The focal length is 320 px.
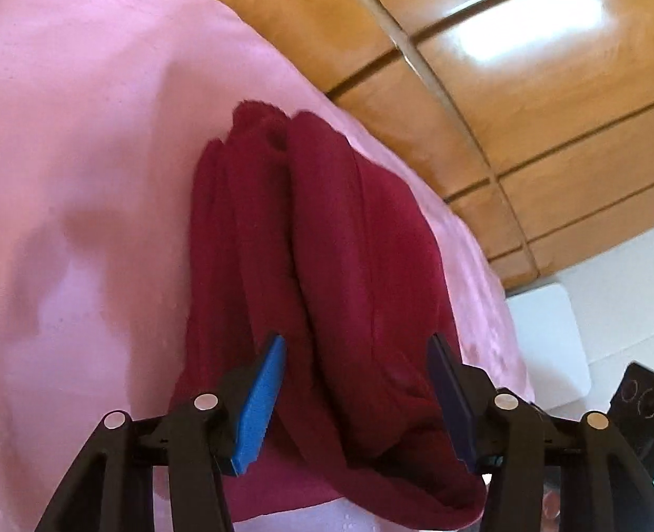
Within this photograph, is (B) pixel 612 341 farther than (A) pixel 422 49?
Yes

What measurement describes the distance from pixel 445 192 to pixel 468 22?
417 millimetres

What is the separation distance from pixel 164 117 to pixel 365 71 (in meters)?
0.38

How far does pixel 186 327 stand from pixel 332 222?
93mm

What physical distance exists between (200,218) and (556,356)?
1358 mm

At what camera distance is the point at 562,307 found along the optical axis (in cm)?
104.0

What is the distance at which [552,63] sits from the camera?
0.39 metres

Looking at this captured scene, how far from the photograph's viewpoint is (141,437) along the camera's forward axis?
6.9cm

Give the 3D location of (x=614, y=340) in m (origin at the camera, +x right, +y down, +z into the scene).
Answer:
(1.126, 0.307, 0.869)

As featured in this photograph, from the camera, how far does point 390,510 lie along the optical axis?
106 millimetres

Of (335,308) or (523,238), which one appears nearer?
(335,308)

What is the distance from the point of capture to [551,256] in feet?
3.15

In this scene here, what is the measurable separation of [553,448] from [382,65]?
53.4 centimetres

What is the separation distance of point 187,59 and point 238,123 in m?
0.10

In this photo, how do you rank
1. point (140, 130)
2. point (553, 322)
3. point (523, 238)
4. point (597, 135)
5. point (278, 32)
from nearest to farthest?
point (140, 130), point (278, 32), point (597, 135), point (523, 238), point (553, 322)

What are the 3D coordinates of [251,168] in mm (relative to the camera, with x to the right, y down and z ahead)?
(-41, -52, 166)

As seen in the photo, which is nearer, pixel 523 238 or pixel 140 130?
pixel 140 130

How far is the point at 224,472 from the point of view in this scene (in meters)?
0.07

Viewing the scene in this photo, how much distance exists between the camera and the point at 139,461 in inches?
2.52

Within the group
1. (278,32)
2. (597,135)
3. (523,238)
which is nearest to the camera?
(278,32)

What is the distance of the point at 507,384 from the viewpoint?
618 millimetres

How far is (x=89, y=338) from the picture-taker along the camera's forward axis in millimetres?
113

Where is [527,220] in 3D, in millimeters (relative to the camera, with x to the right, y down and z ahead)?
(577, -130, 794)
